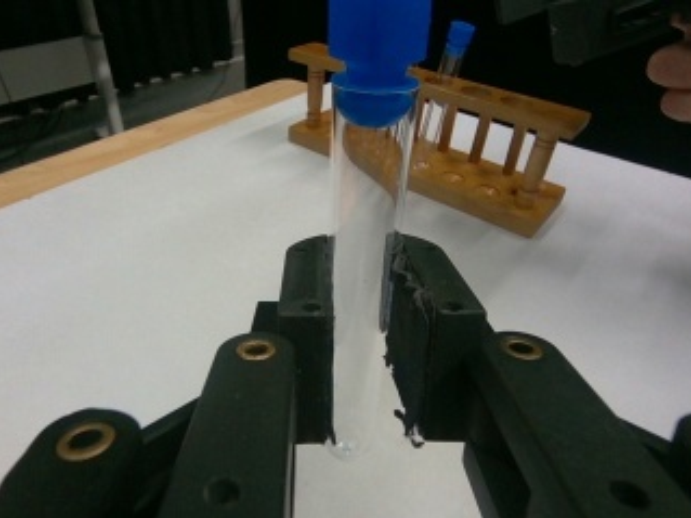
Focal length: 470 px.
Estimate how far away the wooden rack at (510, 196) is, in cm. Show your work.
Physical size: about 9.1 cm
Opposite edges: (469, 212), (502, 88)
Apparent size = sqrt((502 - 469)^2 + (212 - 88)^2) = 128 px
Distance = focal length * physical size / apparent size = 470 * 9.1 / 128 = 33.4 cm
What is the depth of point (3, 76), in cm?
148.3
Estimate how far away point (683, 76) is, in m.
0.23
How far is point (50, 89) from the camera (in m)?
1.60
